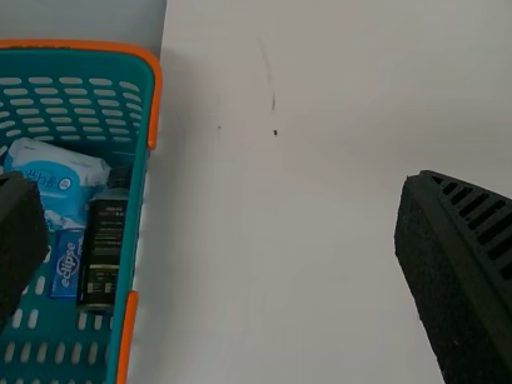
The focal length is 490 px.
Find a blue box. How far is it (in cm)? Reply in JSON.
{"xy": [68, 250], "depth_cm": 55.9}
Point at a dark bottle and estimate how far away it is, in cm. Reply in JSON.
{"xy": [109, 205], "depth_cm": 54.3}
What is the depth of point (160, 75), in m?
0.467
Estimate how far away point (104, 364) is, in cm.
52.2
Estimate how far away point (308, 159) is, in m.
0.488
